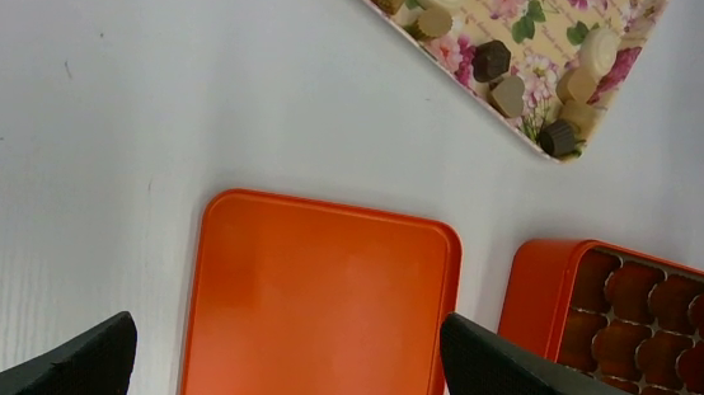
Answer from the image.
(1) If a grasp were aimed at the exact centre of this view, on which side of the gripper would the flowered tray @ <544, 14> be, right or left?
Solution: Right.
(2) Which direction, left or right, would you tug the flowered tray @ <544, 14> to get it nearer the middle of the image?
Solution: Left.
